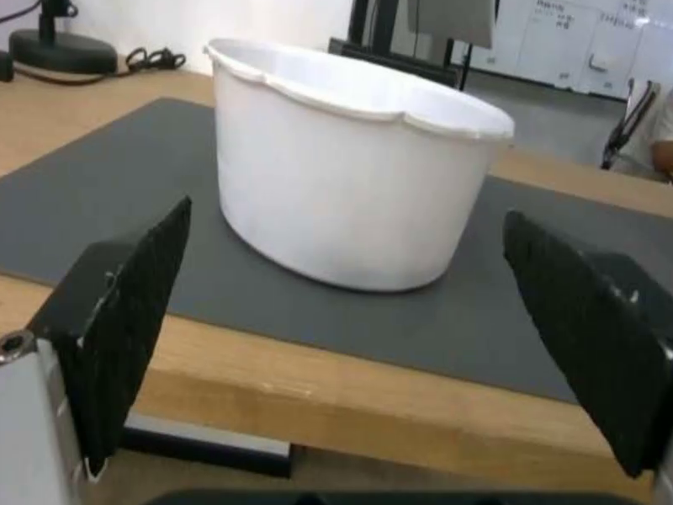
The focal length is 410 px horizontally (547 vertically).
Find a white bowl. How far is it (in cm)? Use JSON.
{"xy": [352, 162], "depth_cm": 22.8}
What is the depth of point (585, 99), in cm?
300.5
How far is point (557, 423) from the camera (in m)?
0.220
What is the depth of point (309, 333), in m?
0.239
